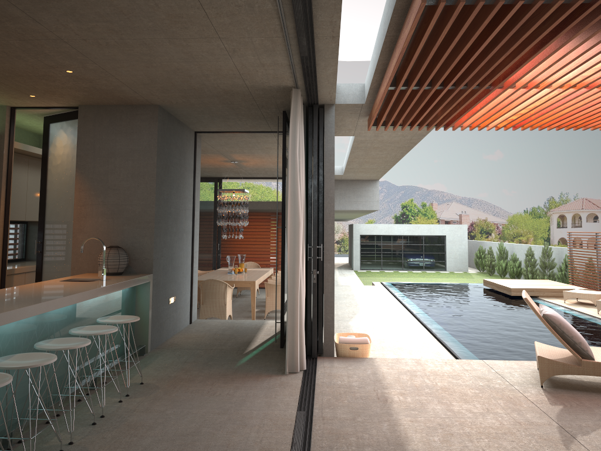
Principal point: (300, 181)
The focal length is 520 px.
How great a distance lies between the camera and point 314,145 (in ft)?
19.8

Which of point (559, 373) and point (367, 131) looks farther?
point (367, 131)

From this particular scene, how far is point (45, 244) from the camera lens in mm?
6827

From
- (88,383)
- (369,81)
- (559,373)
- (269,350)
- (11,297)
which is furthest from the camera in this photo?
(269,350)

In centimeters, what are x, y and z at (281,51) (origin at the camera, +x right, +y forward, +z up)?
(-16, 441, 111)

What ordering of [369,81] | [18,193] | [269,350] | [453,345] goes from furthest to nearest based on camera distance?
[453,345] → [18,193] → [269,350] → [369,81]

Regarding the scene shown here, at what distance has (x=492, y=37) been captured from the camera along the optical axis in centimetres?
353

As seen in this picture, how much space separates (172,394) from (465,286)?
13.6 meters

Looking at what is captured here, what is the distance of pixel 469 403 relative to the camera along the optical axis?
4.41m

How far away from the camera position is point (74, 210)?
6.29m

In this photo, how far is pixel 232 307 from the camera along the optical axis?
1146 centimetres

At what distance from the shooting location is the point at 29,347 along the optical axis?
390cm

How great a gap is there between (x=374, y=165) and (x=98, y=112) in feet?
24.0

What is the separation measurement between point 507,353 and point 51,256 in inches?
255

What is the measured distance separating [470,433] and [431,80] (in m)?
3.01

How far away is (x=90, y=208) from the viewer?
6284 millimetres

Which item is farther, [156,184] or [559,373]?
[156,184]

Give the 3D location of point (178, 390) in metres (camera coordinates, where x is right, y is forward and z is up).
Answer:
(-1.09, 4.65, -1.87)

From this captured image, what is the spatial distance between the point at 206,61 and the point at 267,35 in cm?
87

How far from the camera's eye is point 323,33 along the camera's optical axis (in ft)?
13.1

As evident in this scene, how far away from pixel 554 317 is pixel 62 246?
5.73 meters

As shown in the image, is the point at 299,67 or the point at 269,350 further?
the point at 269,350

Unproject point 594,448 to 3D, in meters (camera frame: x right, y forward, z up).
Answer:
(1.99, 3.51, -1.81)
